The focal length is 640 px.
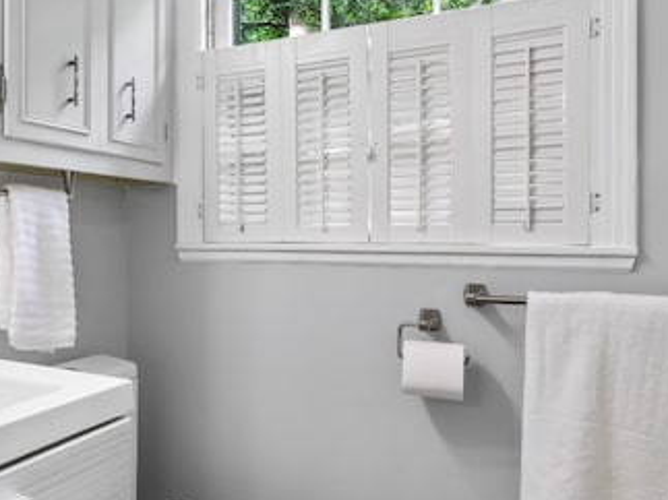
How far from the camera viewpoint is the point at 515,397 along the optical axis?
4.84ft

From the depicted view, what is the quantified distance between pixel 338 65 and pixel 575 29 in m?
0.51

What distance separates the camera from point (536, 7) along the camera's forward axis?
145 cm

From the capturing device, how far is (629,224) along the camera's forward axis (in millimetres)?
1393

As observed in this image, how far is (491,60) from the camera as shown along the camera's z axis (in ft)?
4.82

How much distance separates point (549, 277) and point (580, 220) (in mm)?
134

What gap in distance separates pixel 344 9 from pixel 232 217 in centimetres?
61

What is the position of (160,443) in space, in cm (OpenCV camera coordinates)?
(-50, 55, 178)

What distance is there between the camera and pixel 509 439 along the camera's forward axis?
1481 millimetres

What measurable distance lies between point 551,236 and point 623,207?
0.46 feet

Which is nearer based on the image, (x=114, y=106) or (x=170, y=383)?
(x=114, y=106)

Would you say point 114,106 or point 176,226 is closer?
point 114,106

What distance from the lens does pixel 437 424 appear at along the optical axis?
1.53m

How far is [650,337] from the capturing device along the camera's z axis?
1319 mm

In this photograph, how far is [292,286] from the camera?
5.36 ft

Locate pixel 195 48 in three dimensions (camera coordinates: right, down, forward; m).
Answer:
(-0.38, -0.55, 1.69)

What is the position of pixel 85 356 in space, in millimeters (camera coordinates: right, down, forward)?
(-672, 290, 1645)

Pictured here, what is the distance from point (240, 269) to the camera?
168 centimetres

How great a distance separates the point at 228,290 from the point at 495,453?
738 millimetres

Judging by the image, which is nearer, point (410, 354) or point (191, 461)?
point (410, 354)

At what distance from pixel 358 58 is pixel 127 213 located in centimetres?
79
